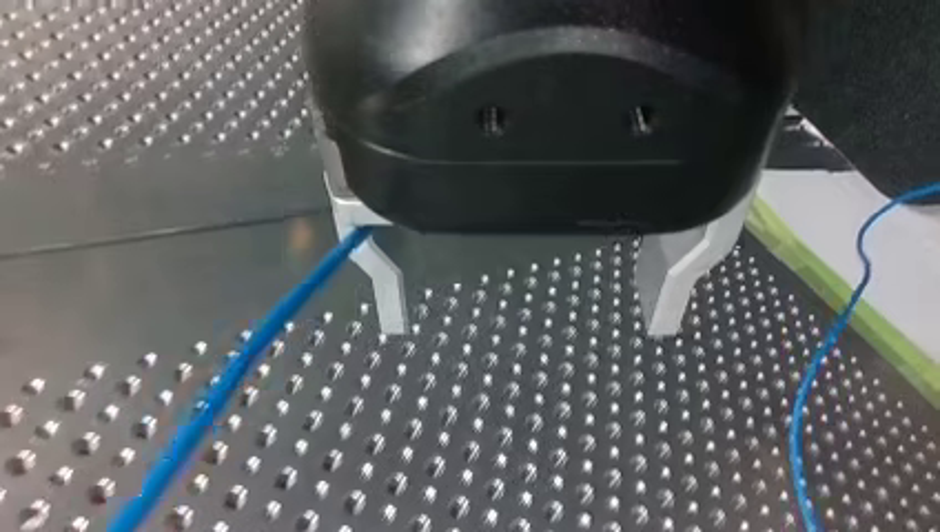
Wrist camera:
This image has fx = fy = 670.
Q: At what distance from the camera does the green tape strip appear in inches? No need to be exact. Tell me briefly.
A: The estimated depth of the green tape strip from the camera is 21 inches.
